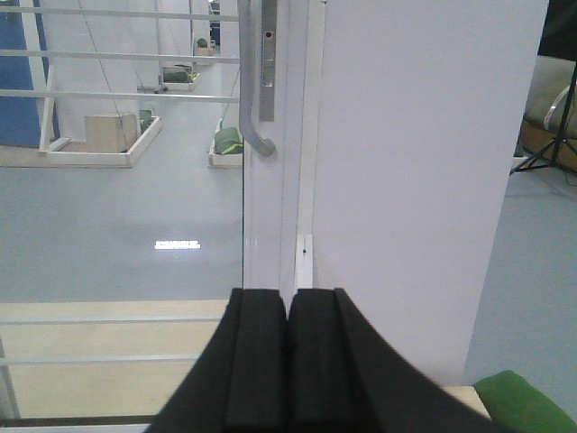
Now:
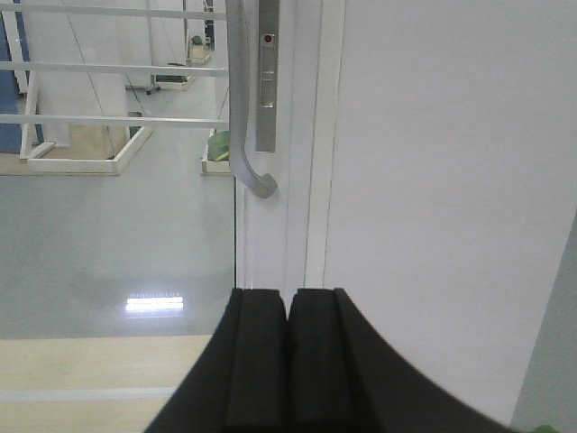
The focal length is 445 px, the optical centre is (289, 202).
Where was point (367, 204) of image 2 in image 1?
[345, 164]
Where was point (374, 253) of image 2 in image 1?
[352, 204]
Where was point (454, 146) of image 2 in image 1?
[413, 118]
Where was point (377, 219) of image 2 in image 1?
[353, 176]
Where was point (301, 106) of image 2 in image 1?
[294, 86]
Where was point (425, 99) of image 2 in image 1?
[388, 81]
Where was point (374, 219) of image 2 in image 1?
[351, 176]
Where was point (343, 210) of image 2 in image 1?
[326, 168]
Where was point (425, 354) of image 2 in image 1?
[394, 289]
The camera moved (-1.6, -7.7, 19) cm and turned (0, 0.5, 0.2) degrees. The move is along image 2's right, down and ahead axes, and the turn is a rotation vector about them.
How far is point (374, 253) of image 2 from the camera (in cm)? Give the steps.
In image 1: (352, 204)
Lens distortion: small
Without the rotation = (352, 204) rotated by (0, -0.5, -0.2) degrees = (348, 204)
Disparity in y = 204 - 253 = -49 px
Pixels from centre = 204 - 202 = 2 px
Depth = (focal length * move down - pixels from centre * move ahead) / disparity = (445 * (-7.7) - 2 * 19) / (-49) = (-3426.5 - 38) / (-49) = -3464.5 / (-49) = 70.7 cm
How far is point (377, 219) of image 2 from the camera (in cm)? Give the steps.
In image 1: (353, 176)
Lens distortion: small
Without the rotation = (353, 176) rotated by (0, -0.5, -0.2) degrees = (349, 176)
Disparity in y = 176 - 219 = -43 px
Pixels from centre = 176 - 202 = -26 px
Depth = (focal length * move down - pixels from centre * move ahead) / disparity = (445 * (-7.7) - (-26) * 19) / (-43) = (-3426.5 - (-494)) / (-43) = -2932.5 / (-43) = 68.2 cm
